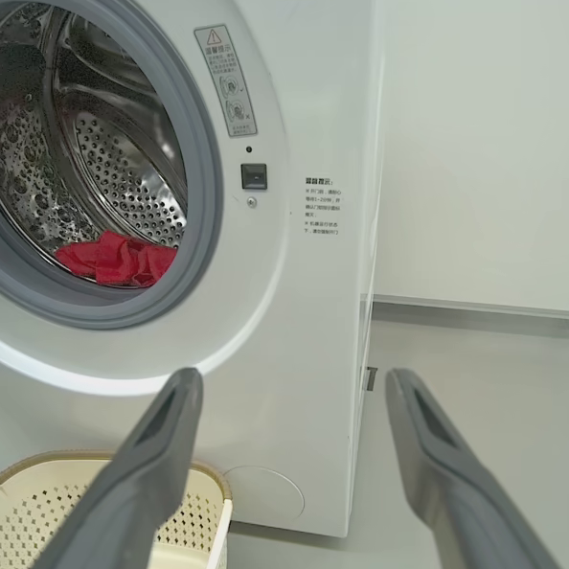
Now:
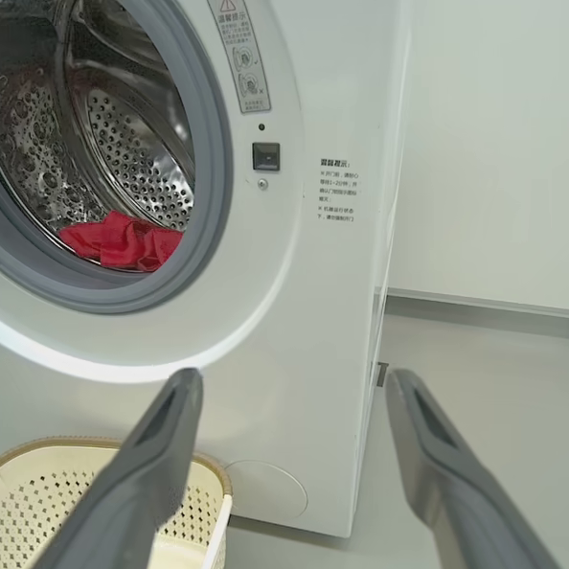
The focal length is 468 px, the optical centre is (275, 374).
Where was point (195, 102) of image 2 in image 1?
[185, 125]
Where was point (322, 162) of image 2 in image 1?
[307, 180]
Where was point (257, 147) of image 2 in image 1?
[245, 167]
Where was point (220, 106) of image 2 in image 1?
[209, 130]
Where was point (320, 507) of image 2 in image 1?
[317, 508]
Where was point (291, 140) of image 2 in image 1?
[277, 161]
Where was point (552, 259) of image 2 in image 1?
[530, 261]
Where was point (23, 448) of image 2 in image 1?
[25, 464]
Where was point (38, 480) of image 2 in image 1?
[41, 494]
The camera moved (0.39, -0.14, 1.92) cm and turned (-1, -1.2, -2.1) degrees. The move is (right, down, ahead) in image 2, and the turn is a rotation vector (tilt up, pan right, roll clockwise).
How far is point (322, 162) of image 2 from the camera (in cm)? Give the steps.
Match in image 1: (307, 180)
Lens distortion: small
With the camera's turn undone = (307, 180) rotated by (1, 1.2, 2.1) degrees = (324, 171)
Parallax in y = 171 - 162 = 9 px, too small to triangulate
Depth by eye: about 34.2 cm
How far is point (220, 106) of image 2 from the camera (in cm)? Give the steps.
Match in image 1: (209, 130)
Lens distortion: small
With the camera's turn undone = (209, 130) rotated by (1, 1.2, 2.1) degrees = (228, 118)
Parallax in y = 118 - 106 = 12 px
Pixels from centre = 118 - 374 = -256 px
Depth = (focal length * move down - pixels from centre * move ahead) / parallax = (468 * (-0.14) - (-256) * 1.92) / 12 = (-65.52 - (-491.52)) / 12 = 426 / 12 = 35.5 cm
